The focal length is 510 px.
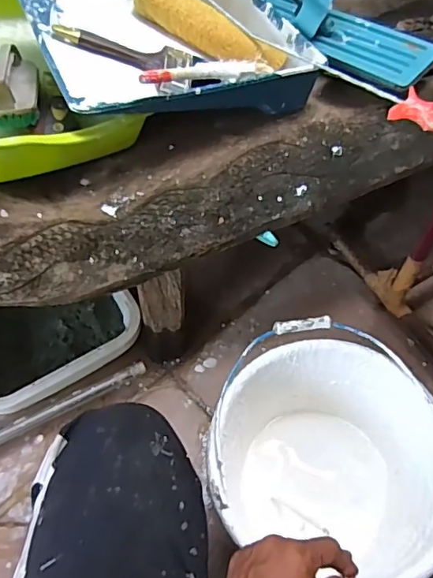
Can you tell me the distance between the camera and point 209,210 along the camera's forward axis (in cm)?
66.4

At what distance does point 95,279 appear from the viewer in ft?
2.047

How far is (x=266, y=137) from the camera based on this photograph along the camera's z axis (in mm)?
696

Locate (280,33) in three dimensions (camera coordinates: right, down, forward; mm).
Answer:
(95, -379, 733)

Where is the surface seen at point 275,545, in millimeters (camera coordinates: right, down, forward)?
(52, 223, 451)

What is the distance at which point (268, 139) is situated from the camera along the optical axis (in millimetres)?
696

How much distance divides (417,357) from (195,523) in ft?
1.703

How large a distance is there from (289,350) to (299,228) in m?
0.405

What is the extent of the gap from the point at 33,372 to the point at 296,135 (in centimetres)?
55.9

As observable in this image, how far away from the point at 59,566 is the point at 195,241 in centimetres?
37.9

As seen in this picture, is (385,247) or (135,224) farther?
(385,247)

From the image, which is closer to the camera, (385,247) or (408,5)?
(408,5)

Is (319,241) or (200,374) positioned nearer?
(200,374)

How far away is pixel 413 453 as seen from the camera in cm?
66.7

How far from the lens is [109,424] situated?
0.560 m

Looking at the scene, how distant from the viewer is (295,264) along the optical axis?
3.231ft

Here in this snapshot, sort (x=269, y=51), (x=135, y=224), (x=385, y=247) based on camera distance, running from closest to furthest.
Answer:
(x=135, y=224) → (x=269, y=51) → (x=385, y=247)

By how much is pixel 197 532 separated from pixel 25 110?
51.1 centimetres

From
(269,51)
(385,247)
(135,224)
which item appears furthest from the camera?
(385,247)

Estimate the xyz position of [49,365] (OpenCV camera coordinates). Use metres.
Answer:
(-0.275, 0.125, 0.854)

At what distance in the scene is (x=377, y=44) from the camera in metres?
0.750

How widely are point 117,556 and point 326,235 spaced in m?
0.680

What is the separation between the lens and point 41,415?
2.580 ft
